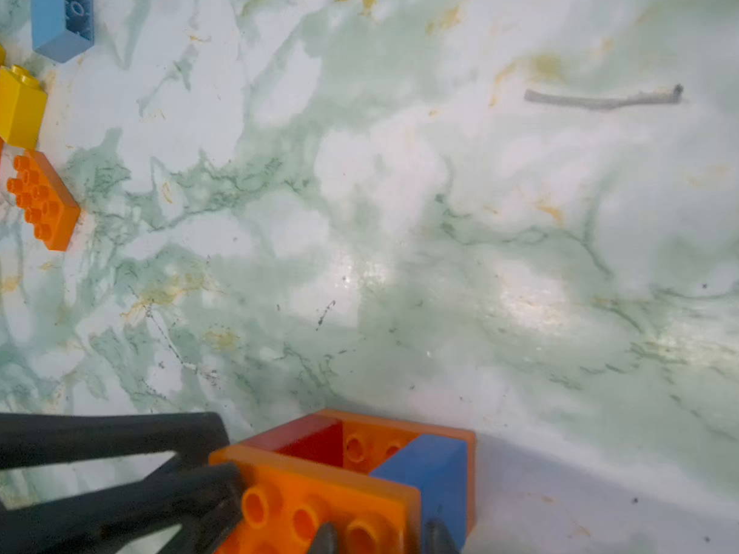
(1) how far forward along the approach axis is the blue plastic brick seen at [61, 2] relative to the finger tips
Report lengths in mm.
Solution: roughly 211 millimeters
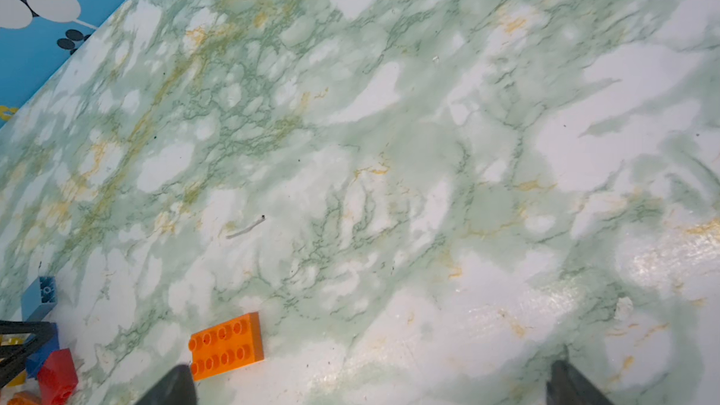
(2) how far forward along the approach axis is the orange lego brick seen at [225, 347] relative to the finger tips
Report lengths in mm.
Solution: roughly 137 millimeters
